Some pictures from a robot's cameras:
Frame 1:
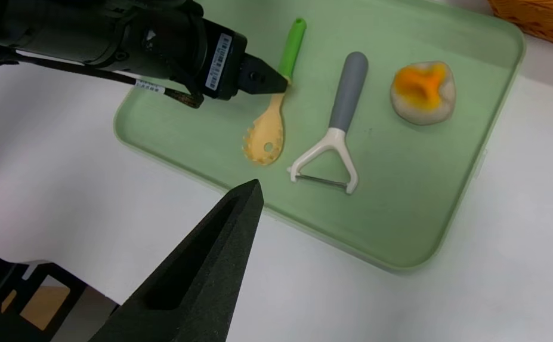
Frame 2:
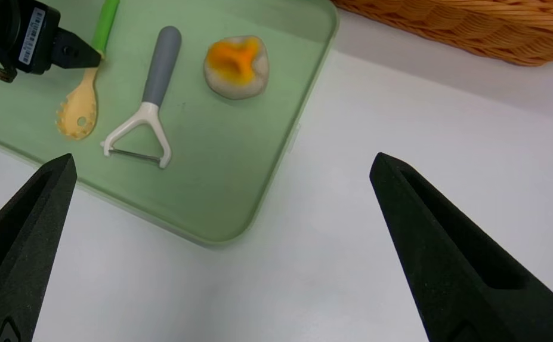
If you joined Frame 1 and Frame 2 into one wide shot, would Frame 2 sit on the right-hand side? yes
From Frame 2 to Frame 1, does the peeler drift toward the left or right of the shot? right
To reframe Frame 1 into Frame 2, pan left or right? right
